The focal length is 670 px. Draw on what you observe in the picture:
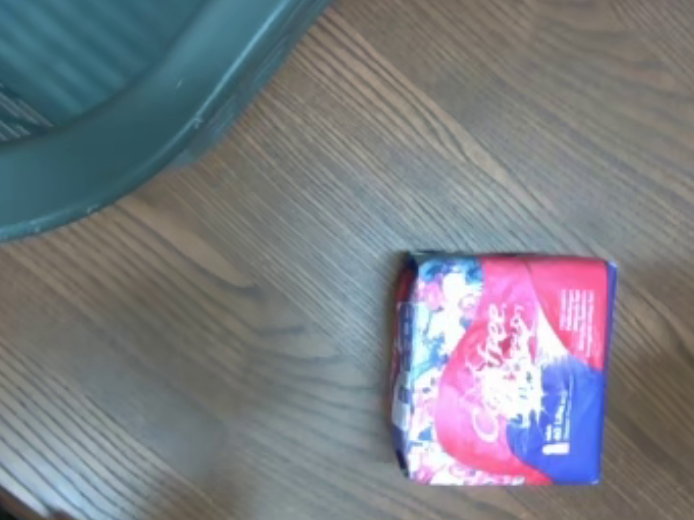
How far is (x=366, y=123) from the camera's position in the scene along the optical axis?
422 millimetres

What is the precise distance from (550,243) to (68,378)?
0.32 m

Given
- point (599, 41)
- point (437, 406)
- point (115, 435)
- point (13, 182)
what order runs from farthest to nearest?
point (599, 41)
point (115, 435)
point (437, 406)
point (13, 182)

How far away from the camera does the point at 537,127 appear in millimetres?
435

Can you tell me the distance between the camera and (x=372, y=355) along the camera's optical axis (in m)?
0.42

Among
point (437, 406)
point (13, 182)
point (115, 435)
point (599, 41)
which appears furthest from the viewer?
point (599, 41)

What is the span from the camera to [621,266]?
44.0 cm

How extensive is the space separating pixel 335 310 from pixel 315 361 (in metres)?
0.04

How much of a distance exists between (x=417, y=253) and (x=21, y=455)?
0.28 m

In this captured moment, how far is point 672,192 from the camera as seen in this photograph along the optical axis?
444 millimetres

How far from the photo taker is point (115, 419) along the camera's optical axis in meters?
0.41

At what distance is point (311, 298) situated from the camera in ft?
1.37

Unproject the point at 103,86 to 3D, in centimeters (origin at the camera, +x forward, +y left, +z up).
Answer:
(40.0, 14.6, 10.3)

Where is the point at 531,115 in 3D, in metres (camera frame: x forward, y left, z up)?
(0.434, -0.119, 0.093)

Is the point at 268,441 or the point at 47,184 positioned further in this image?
the point at 268,441

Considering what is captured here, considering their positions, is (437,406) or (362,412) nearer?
(437,406)

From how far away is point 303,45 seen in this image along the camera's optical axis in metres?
0.42

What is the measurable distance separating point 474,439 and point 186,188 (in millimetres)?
227

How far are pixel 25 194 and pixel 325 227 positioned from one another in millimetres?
248

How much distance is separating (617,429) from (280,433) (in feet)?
0.74

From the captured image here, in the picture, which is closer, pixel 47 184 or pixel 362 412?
pixel 47 184

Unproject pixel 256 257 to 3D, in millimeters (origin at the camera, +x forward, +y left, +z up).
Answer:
(415, 57, 1)

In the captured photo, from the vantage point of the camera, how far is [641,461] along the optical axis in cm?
44.0
